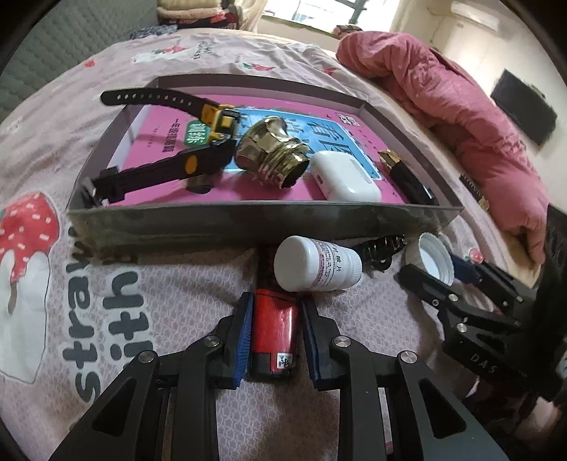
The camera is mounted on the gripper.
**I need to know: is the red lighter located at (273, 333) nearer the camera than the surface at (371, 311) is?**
yes

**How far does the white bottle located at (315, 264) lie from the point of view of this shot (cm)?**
It's 9.5 centimetres away.

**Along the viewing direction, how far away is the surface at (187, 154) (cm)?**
Maybe 10.2 centimetres.

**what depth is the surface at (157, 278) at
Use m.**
It's about 0.094 metres away.

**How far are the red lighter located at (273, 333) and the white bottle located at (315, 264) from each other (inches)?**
roughly 1.5 inches

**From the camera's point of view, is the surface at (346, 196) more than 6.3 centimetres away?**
yes

